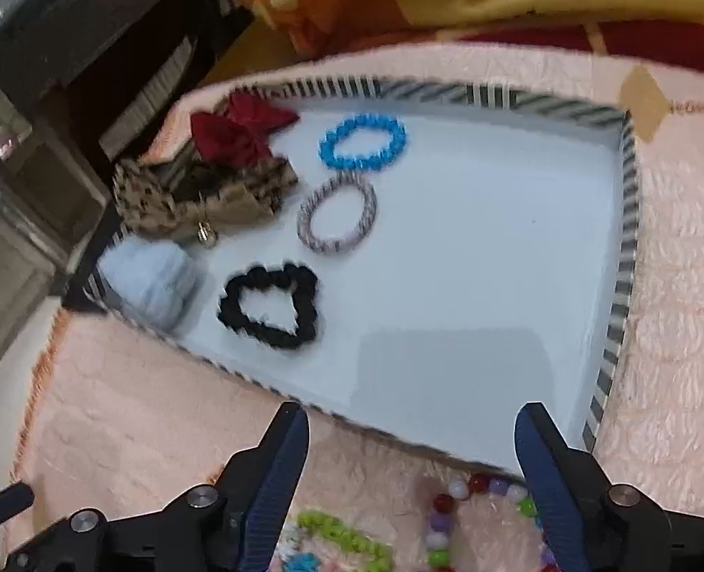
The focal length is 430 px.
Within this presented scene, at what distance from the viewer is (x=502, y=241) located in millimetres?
226

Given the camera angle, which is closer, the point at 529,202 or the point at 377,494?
the point at 377,494

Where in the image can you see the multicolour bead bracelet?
(492, 547)

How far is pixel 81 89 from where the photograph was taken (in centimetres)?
37.5

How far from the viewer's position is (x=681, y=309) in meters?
0.176

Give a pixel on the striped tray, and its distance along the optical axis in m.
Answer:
(626,254), 0.173 m

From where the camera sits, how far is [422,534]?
0.547 feet

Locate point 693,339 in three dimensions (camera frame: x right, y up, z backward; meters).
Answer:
(0.174, -0.027, -0.166)

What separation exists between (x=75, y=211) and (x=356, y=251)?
2.125 m

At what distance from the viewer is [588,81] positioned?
0.840ft

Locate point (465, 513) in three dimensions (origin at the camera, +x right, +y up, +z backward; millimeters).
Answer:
(48, -101, -166)

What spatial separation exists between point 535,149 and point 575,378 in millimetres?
155

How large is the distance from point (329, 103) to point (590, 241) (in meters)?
0.226

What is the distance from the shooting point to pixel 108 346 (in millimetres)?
282

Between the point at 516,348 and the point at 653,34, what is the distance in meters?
0.286

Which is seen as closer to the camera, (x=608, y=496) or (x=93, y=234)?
(x=608, y=496)

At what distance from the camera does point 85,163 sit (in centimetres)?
42.3

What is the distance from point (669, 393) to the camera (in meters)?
0.160

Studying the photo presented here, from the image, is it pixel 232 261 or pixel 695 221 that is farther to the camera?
pixel 232 261
